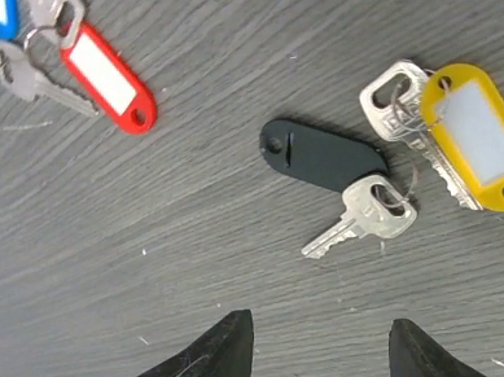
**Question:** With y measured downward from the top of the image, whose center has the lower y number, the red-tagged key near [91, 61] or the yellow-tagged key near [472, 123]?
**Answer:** The red-tagged key.

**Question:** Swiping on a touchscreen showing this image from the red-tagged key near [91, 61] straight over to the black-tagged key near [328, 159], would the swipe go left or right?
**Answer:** Right.

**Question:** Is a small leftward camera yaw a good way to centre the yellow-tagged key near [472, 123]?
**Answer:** No.

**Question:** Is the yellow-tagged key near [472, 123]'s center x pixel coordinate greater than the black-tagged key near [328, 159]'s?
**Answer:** Yes.

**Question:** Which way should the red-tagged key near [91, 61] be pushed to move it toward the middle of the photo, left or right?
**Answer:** Right.

